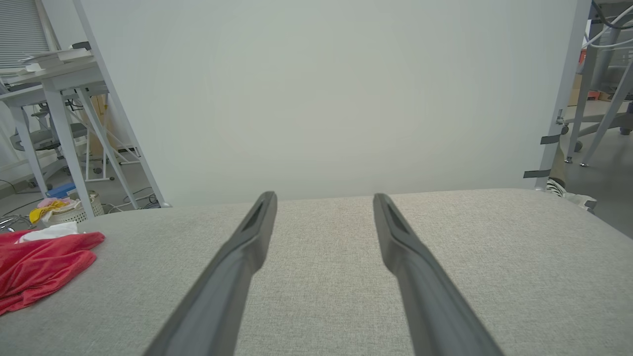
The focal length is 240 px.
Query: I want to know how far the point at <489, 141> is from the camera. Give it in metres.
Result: 0.612 m
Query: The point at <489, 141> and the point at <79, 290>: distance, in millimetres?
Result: 869 mm
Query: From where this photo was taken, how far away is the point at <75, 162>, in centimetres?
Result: 104.8 cm
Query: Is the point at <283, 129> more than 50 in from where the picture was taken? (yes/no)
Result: No
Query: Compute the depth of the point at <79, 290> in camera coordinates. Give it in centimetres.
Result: 33.3 cm
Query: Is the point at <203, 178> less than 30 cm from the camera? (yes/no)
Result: No
